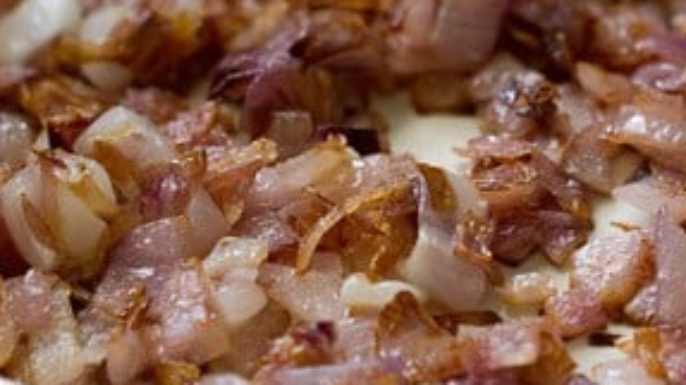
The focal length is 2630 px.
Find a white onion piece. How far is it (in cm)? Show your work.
Pixel: (58, 211)
Opposite edges: (39, 269), (75, 156)
Size in pixels = √((75 - 39)² + (269 - 156)²) = 119 px
Real size ≈ 1.8 cm
Depth = focal length · real size / size in pixels = 2630 · 1.8 / 119 = 39.8 cm
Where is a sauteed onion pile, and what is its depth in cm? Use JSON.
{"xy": [390, 118], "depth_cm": 42.8}
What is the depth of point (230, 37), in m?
0.434
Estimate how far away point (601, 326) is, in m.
0.389
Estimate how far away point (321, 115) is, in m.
0.420
